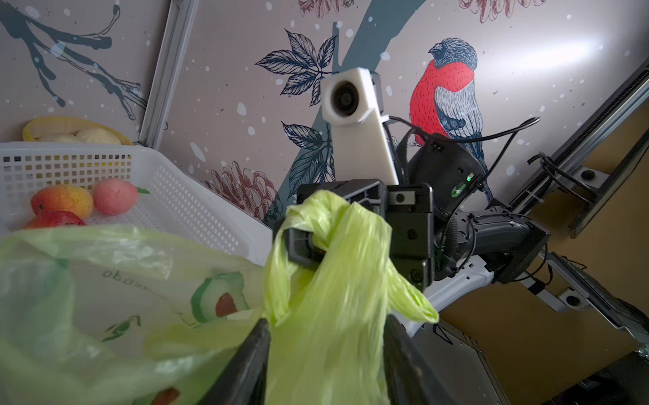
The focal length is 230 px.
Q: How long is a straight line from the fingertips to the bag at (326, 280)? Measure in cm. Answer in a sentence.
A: The gap between the jaw tips and the bag at (326, 280) is about 1.8cm.
